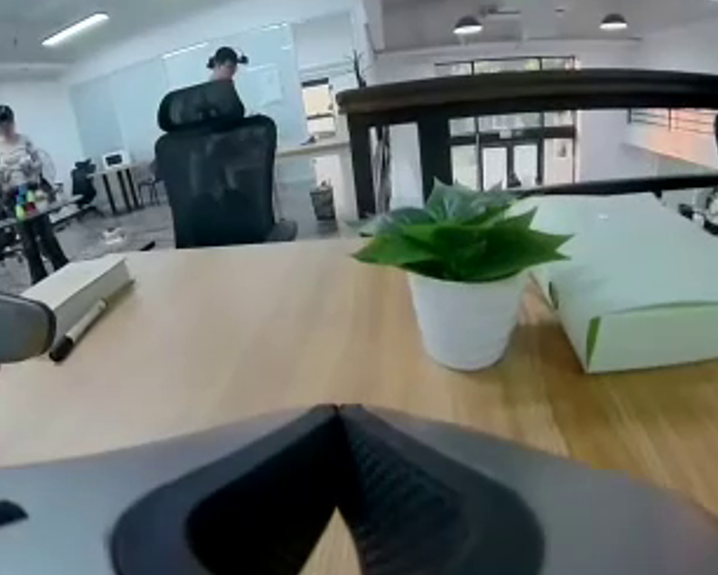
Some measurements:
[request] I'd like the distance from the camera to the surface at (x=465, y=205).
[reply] Approx. 27.0 cm
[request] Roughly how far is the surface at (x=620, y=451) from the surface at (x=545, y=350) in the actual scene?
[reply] Approx. 11.6 cm
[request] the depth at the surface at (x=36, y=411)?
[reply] Approx. 28.4 cm
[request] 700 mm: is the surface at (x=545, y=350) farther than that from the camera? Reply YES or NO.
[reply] NO
